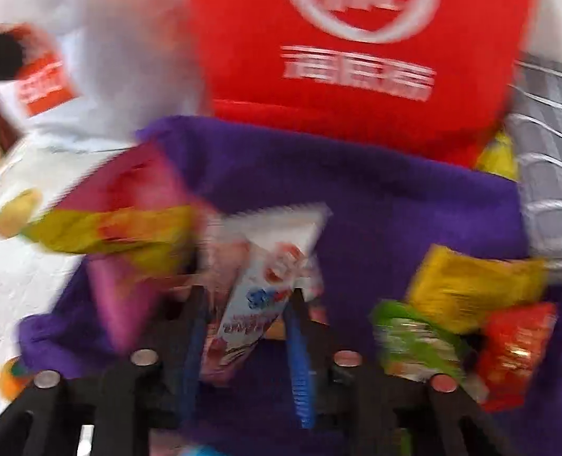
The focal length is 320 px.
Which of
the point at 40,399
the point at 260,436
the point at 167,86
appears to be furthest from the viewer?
the point at 167,86

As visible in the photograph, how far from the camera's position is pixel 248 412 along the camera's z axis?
5.96 inches

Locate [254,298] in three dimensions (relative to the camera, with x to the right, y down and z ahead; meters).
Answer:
(-0.011, 0.032, 0.144)

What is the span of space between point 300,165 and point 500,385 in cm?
20.5

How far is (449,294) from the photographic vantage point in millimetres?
163

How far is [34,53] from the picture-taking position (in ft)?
0.59

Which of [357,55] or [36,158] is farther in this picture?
[36,158]

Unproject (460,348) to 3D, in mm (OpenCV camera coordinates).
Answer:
(104, 69, 156)

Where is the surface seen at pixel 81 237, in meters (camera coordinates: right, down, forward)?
(-0.096, 0.005, 0.135)

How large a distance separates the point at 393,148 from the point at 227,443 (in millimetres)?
223

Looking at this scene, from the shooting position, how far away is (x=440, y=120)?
20.3 cm

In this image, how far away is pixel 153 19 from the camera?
0.20 metres

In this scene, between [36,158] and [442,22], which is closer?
[442,22]

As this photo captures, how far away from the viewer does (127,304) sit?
14.8 centimetres

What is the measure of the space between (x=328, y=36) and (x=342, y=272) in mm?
151

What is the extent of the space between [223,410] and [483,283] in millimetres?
154

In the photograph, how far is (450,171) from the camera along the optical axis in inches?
8.41

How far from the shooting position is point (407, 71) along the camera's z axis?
0.593 feet

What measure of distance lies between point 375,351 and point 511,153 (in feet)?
0.61

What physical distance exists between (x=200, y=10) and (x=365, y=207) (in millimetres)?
182

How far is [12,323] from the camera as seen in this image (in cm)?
18.0

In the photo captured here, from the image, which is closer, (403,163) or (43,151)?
(403,163)

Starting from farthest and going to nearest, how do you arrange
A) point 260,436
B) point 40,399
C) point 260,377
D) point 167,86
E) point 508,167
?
point 167,86
point 508,167
point 260,377
point 260,436
point 40,399
